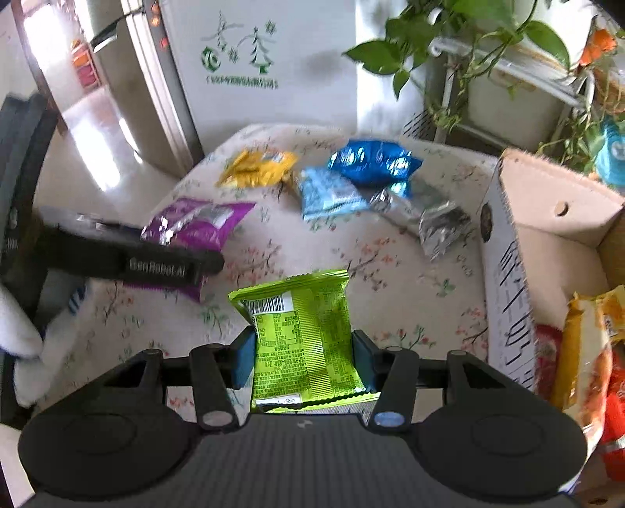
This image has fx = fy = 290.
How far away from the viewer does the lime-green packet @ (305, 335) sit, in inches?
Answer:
5.3in
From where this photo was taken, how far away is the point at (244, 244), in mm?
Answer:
270mm
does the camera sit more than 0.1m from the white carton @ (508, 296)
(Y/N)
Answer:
Y
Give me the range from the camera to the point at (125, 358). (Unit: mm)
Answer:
206mm
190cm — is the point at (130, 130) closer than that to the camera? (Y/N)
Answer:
Y
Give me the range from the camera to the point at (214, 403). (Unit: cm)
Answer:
6.2cm
